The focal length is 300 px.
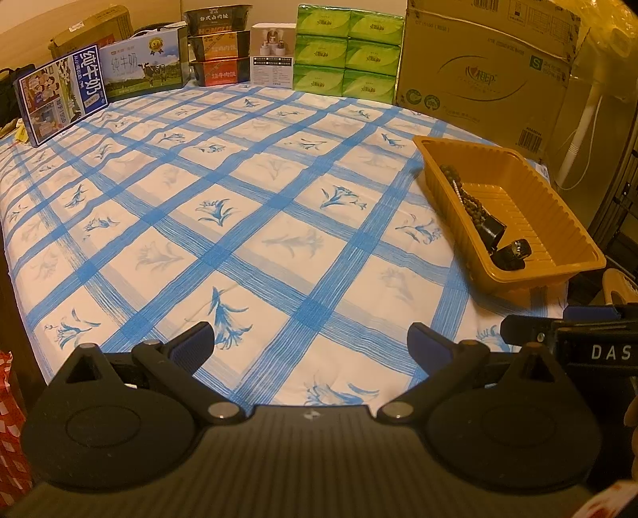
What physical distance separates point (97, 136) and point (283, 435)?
76.5 cm

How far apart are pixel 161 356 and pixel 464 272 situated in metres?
0.32

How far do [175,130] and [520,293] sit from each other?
2.152 ft

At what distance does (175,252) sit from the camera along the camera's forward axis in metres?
0.30

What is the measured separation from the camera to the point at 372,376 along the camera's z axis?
8.79 inches

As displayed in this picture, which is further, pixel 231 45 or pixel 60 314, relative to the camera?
pixel 231 45

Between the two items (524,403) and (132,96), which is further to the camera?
(132,96)

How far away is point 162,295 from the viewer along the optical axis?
0.26 metres

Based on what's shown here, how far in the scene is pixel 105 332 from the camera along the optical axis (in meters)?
0.23

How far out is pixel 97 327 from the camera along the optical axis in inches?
8.99

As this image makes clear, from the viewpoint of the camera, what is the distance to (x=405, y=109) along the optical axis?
0.66 metres

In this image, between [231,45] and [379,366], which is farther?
[231,45]

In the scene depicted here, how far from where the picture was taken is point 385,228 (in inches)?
13.77

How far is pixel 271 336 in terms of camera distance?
0.806ft

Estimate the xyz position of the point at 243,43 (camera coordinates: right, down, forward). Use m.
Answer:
(-0.200, -0.612, 0.701)

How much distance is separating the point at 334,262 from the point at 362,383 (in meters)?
0.13

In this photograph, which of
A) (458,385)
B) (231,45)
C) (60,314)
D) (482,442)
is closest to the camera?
(482,442)

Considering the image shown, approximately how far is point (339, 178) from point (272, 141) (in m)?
0.16

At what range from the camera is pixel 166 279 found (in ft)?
0.91

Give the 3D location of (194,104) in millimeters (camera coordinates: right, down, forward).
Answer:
(-294, -370, 641)

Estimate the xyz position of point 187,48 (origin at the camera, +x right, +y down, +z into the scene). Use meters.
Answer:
(-0.389, -0.636, 0.711)

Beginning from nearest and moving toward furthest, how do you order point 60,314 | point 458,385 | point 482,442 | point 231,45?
point 482,442 < point 458,385 < point 60,314 < point 231,45

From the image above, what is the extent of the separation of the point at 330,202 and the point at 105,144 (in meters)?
0.51
